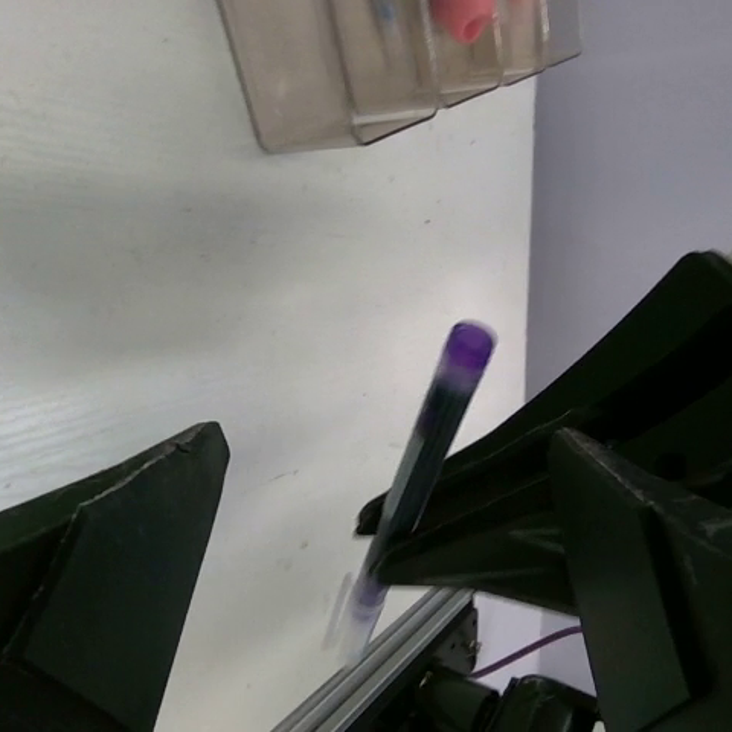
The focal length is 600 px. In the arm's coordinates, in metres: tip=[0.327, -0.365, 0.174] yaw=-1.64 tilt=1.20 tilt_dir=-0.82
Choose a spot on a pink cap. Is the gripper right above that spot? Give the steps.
Pink cap: pixel (470, 26)
Spot straight below the gripper: (50, 389)
Offset right in the image: about 0.259 m
Offset up in the image: about 0.210 m
Image right, in the arm's axes = (cos(yaw), sin(yaw)) = (cos(-1.64), sin(-1.64)) = (-0.069, -0.998)
Image up, in the arm's axes = (-sin(yaw), cos(yaw)) = (0.998, -0.069)
Move = offset right * image right + offset up * image up = 0.259 * (-0.069, -0.998) + 0.210 * (0.998, -0.069) = (0.192, -0.273) m
Goal = tip + move = (0.327, -0.365) + (0.192, -0.273) = (0.519, -0.638) m
Length of the move = sqrt(0.192^2 + (-0.273)^2) = 0.334 m
Lined up (within 0.02 m)? 0.334 >= 0.02, so no
